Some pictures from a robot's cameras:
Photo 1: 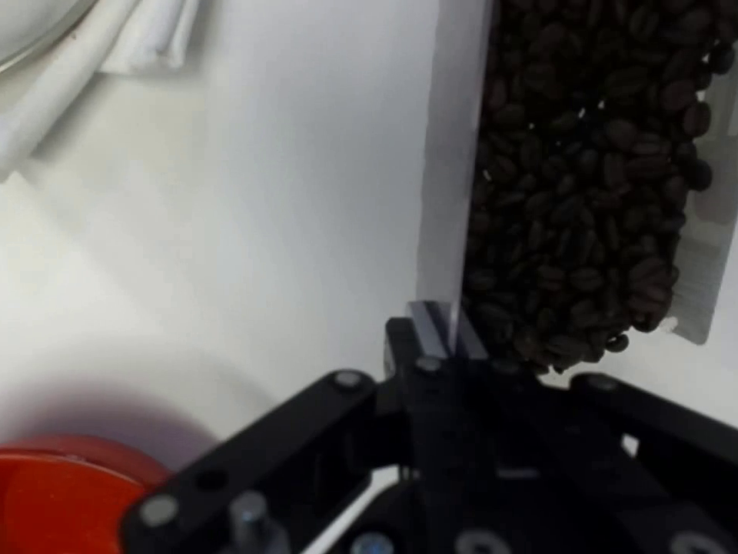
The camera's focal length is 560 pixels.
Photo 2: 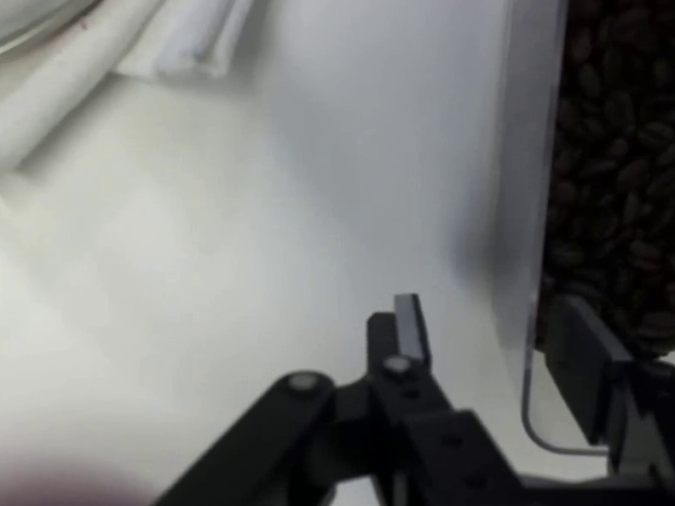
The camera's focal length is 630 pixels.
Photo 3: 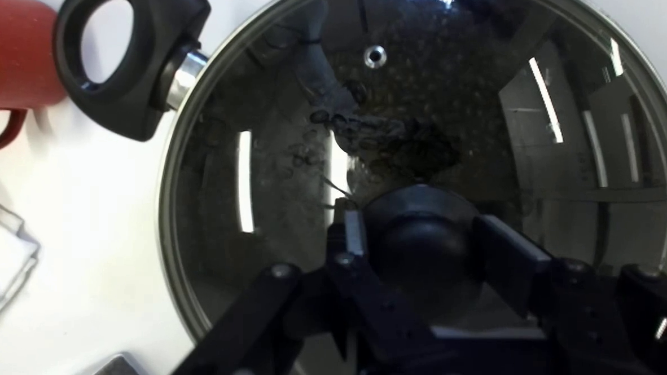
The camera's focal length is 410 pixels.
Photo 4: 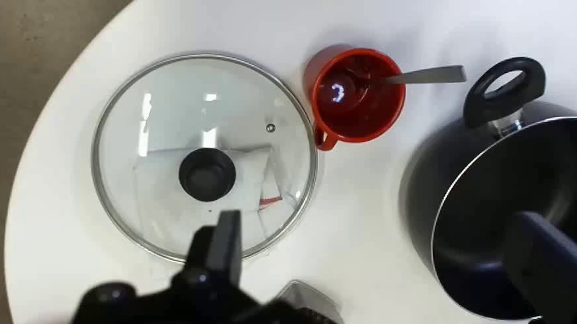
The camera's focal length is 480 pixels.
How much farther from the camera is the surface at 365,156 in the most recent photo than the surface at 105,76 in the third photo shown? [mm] 256 mm
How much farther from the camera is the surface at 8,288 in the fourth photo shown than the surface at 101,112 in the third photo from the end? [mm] 381 mm
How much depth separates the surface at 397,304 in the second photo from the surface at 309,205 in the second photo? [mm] 44 mm
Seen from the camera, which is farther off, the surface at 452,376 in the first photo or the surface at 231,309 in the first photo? the surface at 231,309 in the first photo
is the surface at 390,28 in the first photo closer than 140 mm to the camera no
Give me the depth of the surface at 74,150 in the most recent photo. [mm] 526 mm
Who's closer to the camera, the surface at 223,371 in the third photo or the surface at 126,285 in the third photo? the surface at 223,371 in the third photo
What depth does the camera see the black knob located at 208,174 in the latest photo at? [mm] 489 mm
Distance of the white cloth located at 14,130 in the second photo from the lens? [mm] 178 mm
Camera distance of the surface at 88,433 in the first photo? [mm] 273 mm
